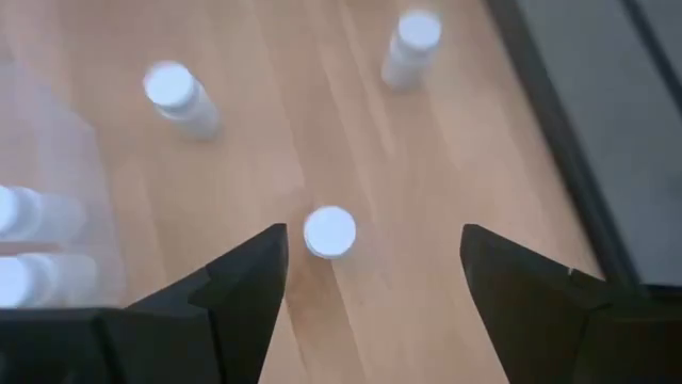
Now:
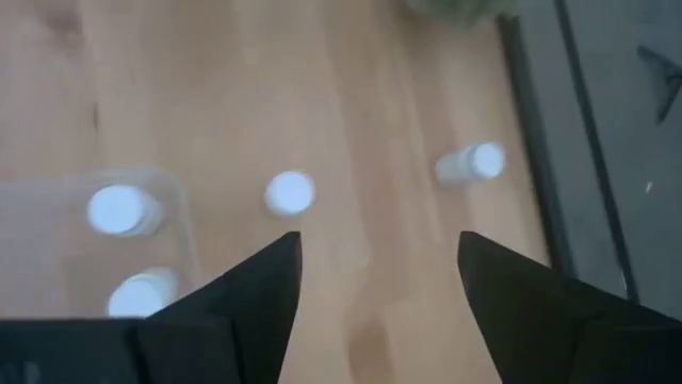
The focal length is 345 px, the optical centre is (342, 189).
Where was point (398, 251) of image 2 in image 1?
[340, 169]
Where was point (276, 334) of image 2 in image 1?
on the gripper
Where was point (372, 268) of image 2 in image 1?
[308, 190]
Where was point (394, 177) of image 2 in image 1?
[328, 87]
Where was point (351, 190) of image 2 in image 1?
[274, 105]
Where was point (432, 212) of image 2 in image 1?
[381, 122]
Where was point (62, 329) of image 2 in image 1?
on the gripper
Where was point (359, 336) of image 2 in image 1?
[299, 272]
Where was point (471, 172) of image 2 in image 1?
[403, 49]
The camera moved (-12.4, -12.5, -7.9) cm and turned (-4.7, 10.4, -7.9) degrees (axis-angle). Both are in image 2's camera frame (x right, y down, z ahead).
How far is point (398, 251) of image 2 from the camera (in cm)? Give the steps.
In image 1: (340, 169)
Lens distortion: small
With the camera's turn undone = (340, 169) rotated by (4.7, -10.4, 7.9) degrees = (281, 135)
Shift in x = 281 - 398 = -117 px
Pixels from centre = 281 - 342 = -61 px
Depth = (focal length * move right - pixels from centre * move ahead) / shift = (345 * (-12.4) - (-61) * (-7.9)) / (-117) = (-4278 - 481.9) / (-117) = -4759.9 / (-117) = 40.7 cm
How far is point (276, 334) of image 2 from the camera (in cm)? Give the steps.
In image 1: it moves with the camera, so can't triangulate
Depth by eye ≈ 7.9 cm
